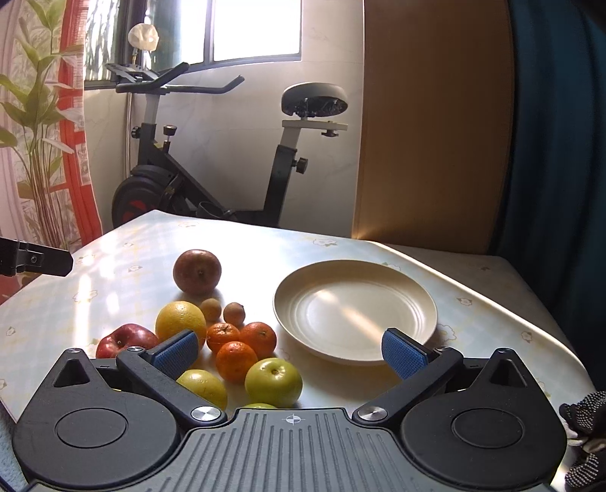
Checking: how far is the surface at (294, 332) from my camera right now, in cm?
30cm
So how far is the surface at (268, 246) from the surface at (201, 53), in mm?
1255mm
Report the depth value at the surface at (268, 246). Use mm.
506mm
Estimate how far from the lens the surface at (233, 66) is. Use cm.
97cm
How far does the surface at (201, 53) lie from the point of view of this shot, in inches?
42in
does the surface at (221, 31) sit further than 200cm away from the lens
No
